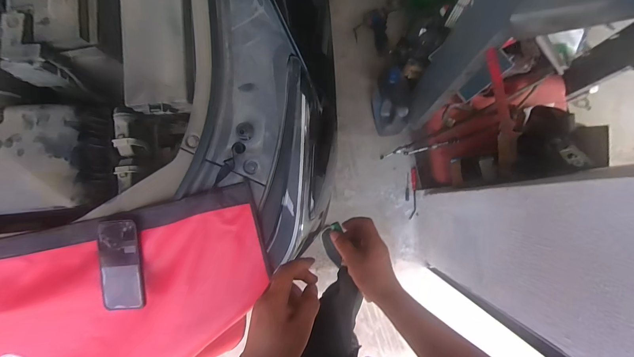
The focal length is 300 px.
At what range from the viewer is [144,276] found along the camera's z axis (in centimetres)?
57.3

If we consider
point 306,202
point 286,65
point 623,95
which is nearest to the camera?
point 286,65

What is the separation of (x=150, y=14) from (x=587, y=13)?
783 mm

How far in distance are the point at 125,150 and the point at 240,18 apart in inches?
13.92

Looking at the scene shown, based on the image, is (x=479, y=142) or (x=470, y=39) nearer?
(x=470, y=39)

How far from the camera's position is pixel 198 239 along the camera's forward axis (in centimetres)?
57.7

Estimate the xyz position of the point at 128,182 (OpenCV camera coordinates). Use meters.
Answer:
(-0.387, 0.009, 0.617)

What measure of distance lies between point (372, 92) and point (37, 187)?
3.722 ft

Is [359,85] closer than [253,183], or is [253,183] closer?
[253,183]

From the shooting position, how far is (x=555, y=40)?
1.070 m

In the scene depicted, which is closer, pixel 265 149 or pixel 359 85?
pixel 265 149

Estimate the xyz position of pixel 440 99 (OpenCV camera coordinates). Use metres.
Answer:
(0.378, -0.240, 0.920)

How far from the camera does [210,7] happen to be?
533 millimetres

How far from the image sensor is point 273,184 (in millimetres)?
577

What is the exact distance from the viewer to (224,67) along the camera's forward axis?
546 mm

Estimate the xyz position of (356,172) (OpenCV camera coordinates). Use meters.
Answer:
(0.176, -0.025, 1.330)

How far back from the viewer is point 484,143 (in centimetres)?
109.8

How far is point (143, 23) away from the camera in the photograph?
0.580 m

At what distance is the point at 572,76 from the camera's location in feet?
3.653

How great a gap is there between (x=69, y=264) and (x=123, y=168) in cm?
20.5

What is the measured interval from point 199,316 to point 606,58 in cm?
146.5

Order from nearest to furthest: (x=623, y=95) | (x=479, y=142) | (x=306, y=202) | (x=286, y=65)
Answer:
(x=286, y=65)
(x=306, y=202)
(x=479, y=142)
(x=623, y=95)

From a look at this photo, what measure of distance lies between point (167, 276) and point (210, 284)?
0.086 metres
